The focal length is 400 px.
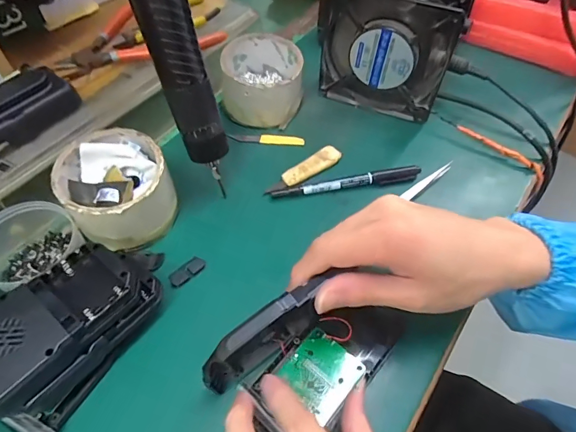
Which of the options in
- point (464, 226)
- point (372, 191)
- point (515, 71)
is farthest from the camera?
point (515, 71)

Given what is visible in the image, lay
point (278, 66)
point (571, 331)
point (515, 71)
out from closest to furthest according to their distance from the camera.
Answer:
point (571, 331) < point (278, 66) < point (515, 71)

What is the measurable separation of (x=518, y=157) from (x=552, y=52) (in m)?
0.177

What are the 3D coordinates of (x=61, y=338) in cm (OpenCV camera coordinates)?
(-12.9, 6.9, 22.9)

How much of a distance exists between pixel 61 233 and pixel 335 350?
0.780 ft

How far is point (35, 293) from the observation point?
245mm

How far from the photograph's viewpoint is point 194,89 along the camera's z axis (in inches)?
11.48

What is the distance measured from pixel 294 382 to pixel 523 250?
6.60 inches

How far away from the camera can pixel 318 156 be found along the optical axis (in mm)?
380

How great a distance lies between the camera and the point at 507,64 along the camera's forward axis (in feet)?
1.629

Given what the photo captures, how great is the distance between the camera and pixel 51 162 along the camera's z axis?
1.023ft

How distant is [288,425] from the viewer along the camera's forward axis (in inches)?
8.34

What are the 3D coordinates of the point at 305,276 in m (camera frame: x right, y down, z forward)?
(0.011, 0.037, 0.247)

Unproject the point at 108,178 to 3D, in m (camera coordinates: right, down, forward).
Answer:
(-0.128, -0.027, 0.286)

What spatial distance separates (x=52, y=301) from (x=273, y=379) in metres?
0.142

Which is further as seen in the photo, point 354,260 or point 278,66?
point 278,66

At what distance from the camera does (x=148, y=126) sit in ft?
1.290

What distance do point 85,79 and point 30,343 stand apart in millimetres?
237

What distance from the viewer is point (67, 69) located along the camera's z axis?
1.189 ft

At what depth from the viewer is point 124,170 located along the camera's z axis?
30.9cm

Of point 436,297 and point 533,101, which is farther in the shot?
point 533,101

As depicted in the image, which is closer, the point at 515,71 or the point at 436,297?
the point at 436,297

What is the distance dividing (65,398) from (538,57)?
1.896 ft
